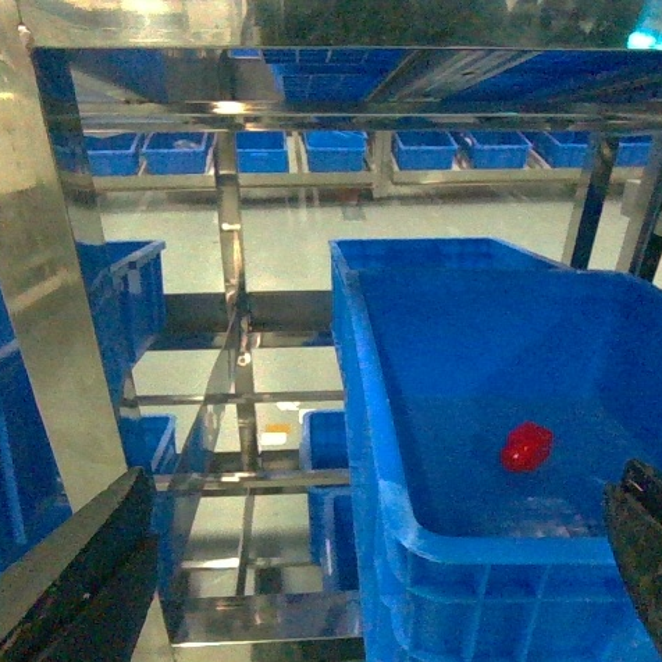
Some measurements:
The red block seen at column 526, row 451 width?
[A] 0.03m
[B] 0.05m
[B] 0.05m
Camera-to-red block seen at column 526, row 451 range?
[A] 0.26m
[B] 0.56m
[B] 0.56m
